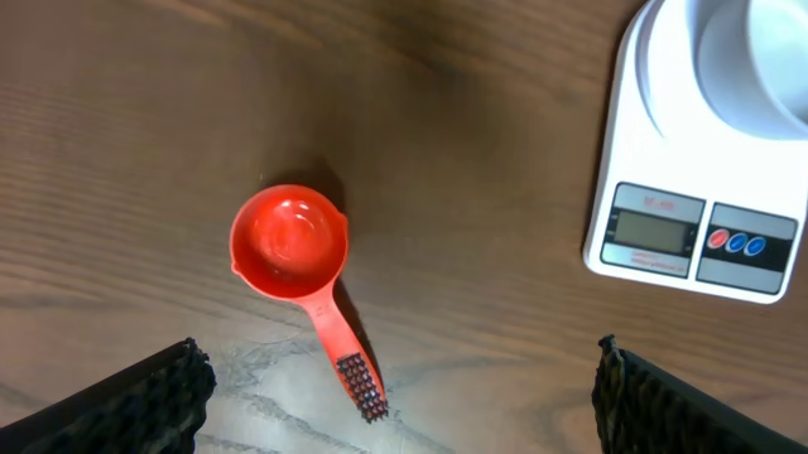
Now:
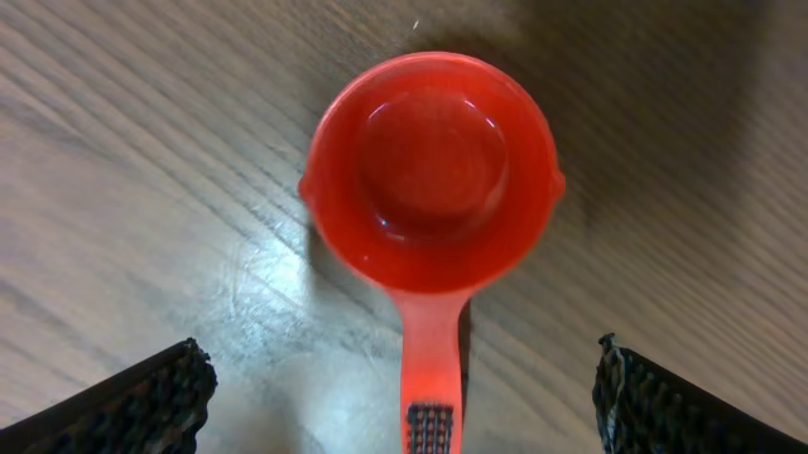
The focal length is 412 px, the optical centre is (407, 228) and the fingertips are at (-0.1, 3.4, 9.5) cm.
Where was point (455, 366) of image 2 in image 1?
[345, 325]
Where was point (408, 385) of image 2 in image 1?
[330, 349]
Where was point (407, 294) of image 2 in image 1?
[302, 297]
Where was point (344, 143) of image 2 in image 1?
[246, 238]
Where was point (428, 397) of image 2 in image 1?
[343, 352]
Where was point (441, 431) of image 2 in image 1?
[361, 371]
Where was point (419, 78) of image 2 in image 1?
[270, 200]
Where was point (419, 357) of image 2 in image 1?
[328, 333]
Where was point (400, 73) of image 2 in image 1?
[263, 199]
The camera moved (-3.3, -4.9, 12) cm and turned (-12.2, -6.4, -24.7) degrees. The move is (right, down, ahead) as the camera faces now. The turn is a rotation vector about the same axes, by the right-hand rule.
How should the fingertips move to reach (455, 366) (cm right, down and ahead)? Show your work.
In image 1: (345, 325)
Lens distortion: small
Without the rotation = (345, 325) rotated by (12.2, 6.4, 24.7) degrees = (376, 214)
Shift in y = 214 - 366 = -152 px
Pixels from centre = 214 - 228 = -14 px
Depth = (focal length * move down - pixels from centre * move ahead) / shift = (412 * (-4.9) - (-14) * 12) / (-152) = (-2018.8 - (-168)) / (-152) = -1850.8 / (-152) = 12.2 cm
Right of the camera = (x - centre x) * depth / focal length = (455 - 407) * 12.2 / 412 = 1.4 cm
Down from the camera = (y - centre y) * depth / focal length = (366 - 228) * 12.2 / 412 = 4.1 cm
From the fingertips = (right, down, depth) - fingertips = (1.4, 4.1, 12.2) - (-0.1, 3.4, 9.5) = (1.5, 0.7, 2.7) cm
Between the fingers? no
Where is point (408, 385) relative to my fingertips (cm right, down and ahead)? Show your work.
In image 1: (330, 349)
Lens distortion: small
Without the rotation = (330, 349) rotated by (12.2, 6.4, 24.7) degrees = (354, 228)
Shift in y = 228 - 385 = -157 px
Pixels from centre = 228 - 228 = 0 px
Depth = (focal length * move down - pixels from centre * move ahead) / shift = (412 * (-4.9) - 0 * 12) / (-157) = (-2018.8 - 0) / (-157) = -2018.8 / (-157) = 12.9 cm
Right of the camera = (x - centre x) * depth / focal length = (408 - 407) * 12.9 / 412 = 0.0 cm
Down from the camera = (y - centre y) * depth / focal length = (385 - 228) * 12.9 / 412 = 4.9 cm
From the fingertips = (right, down, depth) - fingertips = (0.0, 4.9, 12.9) - (-0.1, 3.4, 9.5) = (0.1, 1.5, 3.4) cm
Between the fingers? no
